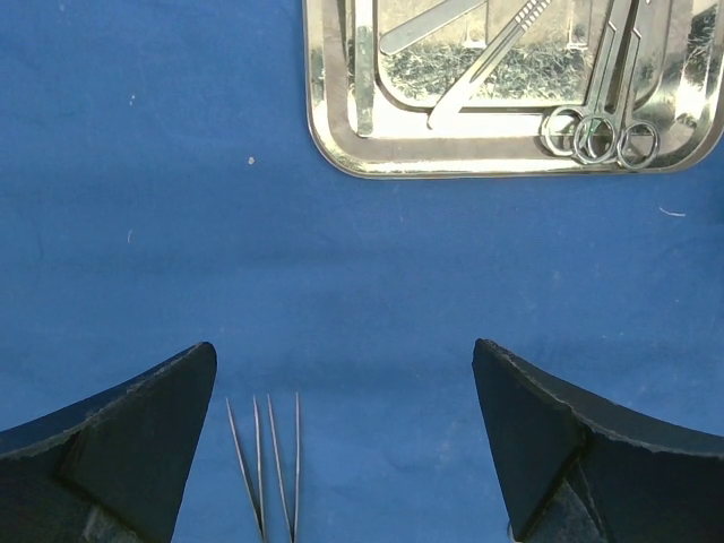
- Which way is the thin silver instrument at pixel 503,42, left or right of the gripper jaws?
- In this image, the thin silver instrument at pixel 503,42 sits on the gripper's right.
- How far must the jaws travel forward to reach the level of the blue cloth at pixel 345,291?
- The forward distance from the fingertips along the approach axis to the blue cloth at pixel 345,291 is 8.5 centimetres.
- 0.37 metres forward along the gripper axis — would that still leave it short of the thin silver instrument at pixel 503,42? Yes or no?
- No.
